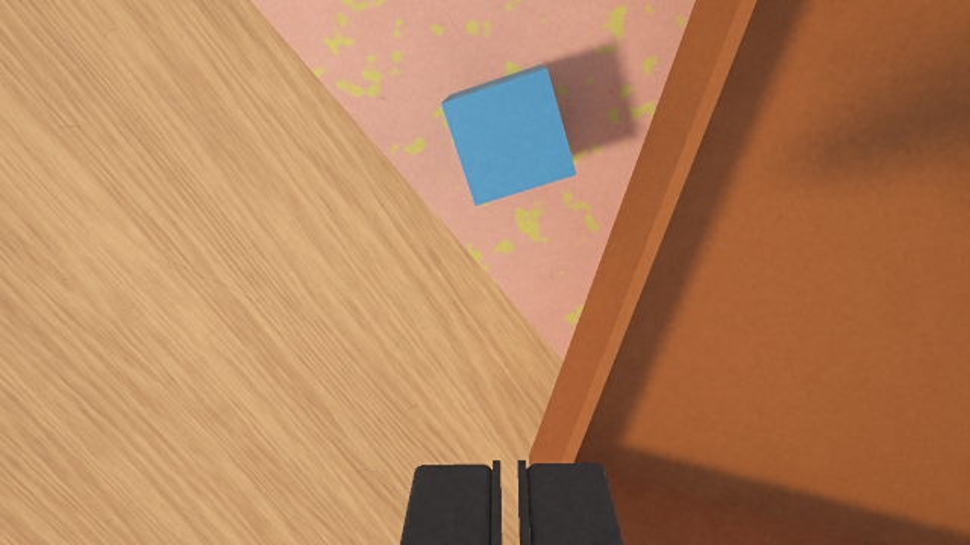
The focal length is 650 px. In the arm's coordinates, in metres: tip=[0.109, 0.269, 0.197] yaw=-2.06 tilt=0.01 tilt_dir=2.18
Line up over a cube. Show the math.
Cube: at (510, 135)
Going straight down, the gripper lands at: (506, 235)
Offset right in the picture ≈ 0.002 m
Offset up in the picture ≈ 0.039 m
Picture right, in the arm's axes = (cos(yaw), sin(yaw)) = (cos(-2.06), sin(-2.06)) = (-0.470, -0.883)
Picture up, in the arm's axes = (-sin(yaw), cos(yaw)) = (0.883, -0.470)
Move = offset right × picture right + offset up × picture up = 0.002 × (-0.470, -0.883) + 0.039 × (0.883, -0.470) = (0.033, -0.020) m
New position = tip + move = (0.109, 0.269) + (0.033, -0.020) = (0.142, 0.249) m
Distance to move = √(0.033² + (-0.020)²) = 0.039 m
Lined up before moving (within 0.02 m)? 0.039 ≥ 0.02, so no
